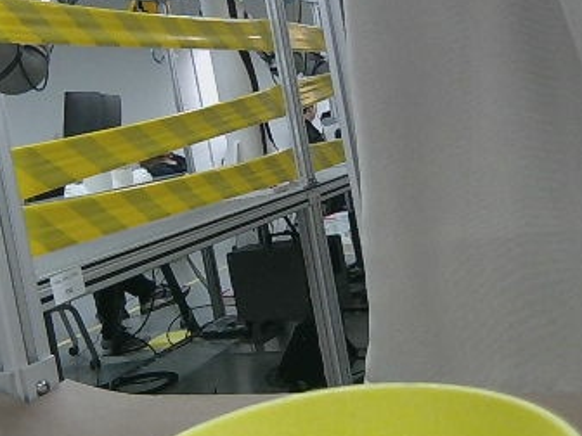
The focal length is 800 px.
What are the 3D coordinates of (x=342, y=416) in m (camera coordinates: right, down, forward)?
(0.009, 0.036, 0.147)

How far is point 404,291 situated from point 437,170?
152 millimetres

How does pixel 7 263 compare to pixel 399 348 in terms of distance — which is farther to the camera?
pixel 399 348

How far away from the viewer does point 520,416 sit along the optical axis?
0.13 meters

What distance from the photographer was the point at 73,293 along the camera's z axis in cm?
143.5

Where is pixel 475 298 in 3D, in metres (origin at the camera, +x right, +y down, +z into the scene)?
(0.220, 0.096, 0.972)

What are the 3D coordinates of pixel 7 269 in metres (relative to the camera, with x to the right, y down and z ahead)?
(-0.168, 0.030, 0.477)

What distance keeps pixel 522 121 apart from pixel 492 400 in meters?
0.83

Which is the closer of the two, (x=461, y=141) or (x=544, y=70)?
(x=544, y=70)

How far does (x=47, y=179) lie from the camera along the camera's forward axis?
4.709ft

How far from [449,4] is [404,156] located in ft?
0.63

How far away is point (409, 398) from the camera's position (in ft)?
0.47

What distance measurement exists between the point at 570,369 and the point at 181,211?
1049 mm

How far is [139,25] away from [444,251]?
102.8cm

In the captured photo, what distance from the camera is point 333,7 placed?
987 millimetres

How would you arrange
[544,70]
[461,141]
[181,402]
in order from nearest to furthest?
[181,402]
[544,70]
[461,141]

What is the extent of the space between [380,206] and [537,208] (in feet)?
0.59

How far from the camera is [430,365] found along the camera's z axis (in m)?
0.99

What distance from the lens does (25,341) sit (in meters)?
0.49

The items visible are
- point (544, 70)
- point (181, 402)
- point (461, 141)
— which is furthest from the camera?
point (461, 141)

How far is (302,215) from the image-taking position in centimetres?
232.6

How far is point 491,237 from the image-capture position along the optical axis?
95.8cm

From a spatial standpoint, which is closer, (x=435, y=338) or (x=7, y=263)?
(x=7, y=263)
